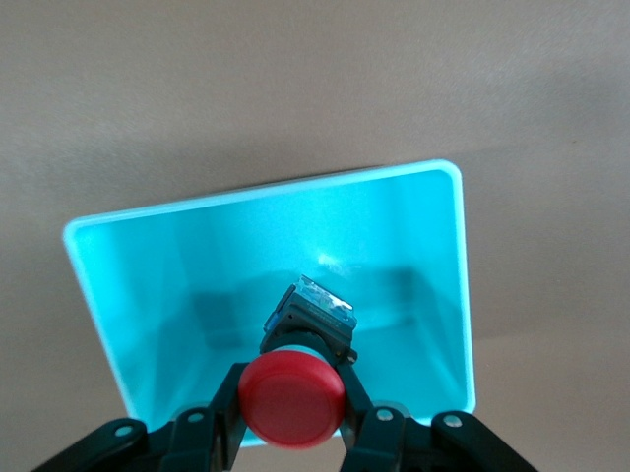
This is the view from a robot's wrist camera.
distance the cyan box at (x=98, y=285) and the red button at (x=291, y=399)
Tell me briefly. Looks like 8.6 centimetres.
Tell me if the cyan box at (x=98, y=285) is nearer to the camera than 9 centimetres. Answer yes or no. no
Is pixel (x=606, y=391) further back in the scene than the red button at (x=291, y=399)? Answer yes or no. yes
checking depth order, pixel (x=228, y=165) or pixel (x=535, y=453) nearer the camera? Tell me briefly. Pixel (x=228, y=165) is in front.
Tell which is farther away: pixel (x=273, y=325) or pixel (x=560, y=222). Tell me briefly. Pixel (x=560, y=222) is further away.
